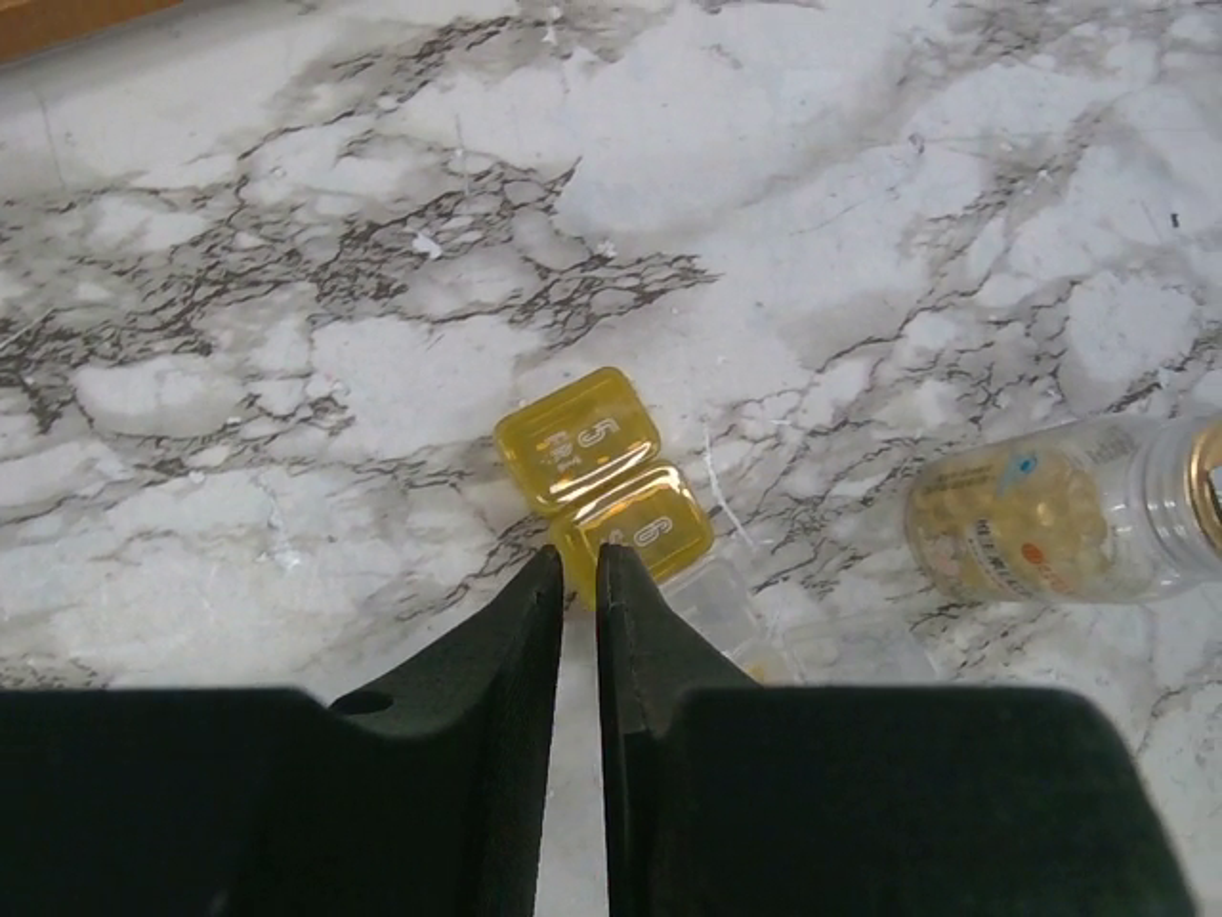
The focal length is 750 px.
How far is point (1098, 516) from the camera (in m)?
0.18
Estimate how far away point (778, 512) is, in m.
0.24
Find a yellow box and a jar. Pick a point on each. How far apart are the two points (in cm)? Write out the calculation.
Yellow box: pixel (602, 469), depth: about 19.9 cm
Jar: pixel (1041, 518), depth: about 19.4 cm
Offset across the image: about 11.5 cm
Depth offset = 19.9 - 19.4 = 0.5 cm
Total distance = sqrt(offset across the image^2 + depth offset^2) = sqrt(11.5^2 + 0.5^2) = 11.5 cm
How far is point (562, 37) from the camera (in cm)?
24.5
